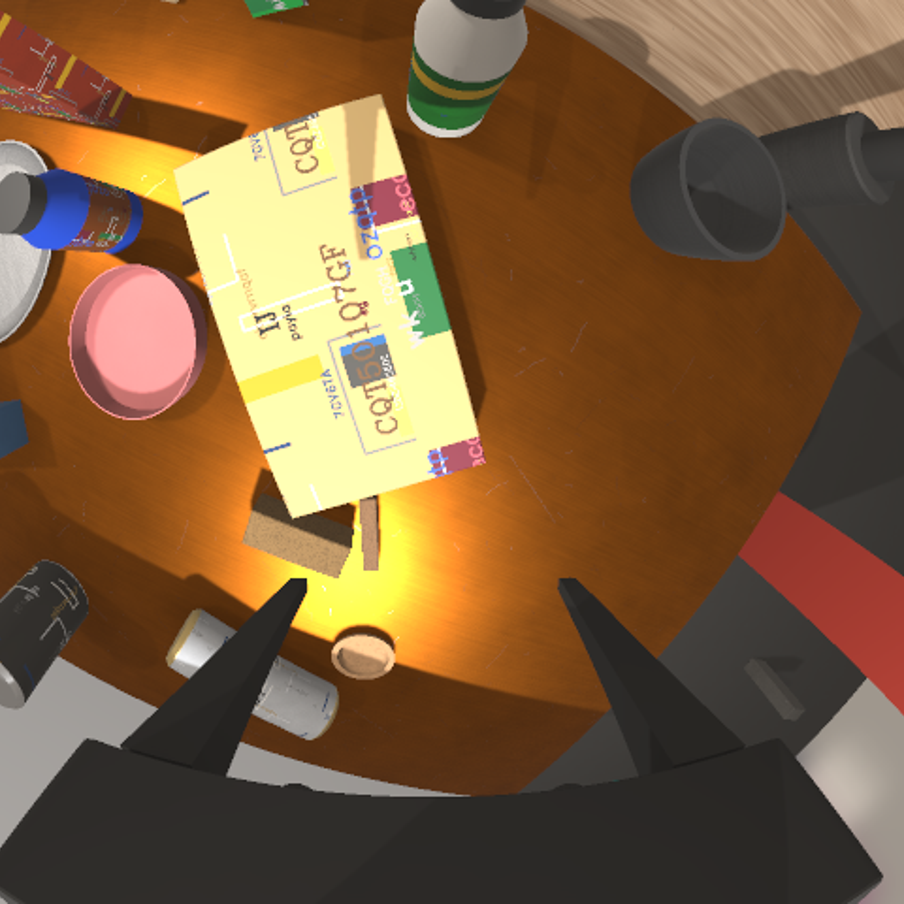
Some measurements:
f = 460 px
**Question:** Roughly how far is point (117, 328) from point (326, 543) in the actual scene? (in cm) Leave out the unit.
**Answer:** 19.5

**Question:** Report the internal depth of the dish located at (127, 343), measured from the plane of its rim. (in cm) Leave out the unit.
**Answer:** 1.7

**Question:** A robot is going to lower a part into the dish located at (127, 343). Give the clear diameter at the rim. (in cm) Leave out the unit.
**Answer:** 9.3

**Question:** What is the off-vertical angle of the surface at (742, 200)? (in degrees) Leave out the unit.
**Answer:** 5

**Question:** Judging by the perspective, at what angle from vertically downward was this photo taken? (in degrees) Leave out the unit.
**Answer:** 21

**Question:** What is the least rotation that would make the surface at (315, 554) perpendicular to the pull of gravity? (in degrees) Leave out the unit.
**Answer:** 0

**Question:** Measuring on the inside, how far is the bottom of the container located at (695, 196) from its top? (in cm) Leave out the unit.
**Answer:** 5.9

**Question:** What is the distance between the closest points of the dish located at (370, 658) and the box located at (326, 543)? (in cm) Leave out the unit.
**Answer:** 6.6

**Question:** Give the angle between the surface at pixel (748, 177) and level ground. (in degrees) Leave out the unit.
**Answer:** 87

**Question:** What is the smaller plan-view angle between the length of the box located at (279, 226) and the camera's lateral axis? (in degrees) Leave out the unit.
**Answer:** 75

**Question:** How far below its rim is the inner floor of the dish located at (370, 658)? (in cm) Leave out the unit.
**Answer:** 0.6

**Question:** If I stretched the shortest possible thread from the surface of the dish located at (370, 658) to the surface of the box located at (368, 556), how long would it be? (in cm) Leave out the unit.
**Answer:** 6.5

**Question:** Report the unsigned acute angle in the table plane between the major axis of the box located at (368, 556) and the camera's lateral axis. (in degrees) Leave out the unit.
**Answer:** 89

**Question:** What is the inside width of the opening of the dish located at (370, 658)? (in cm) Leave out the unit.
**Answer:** 4.1

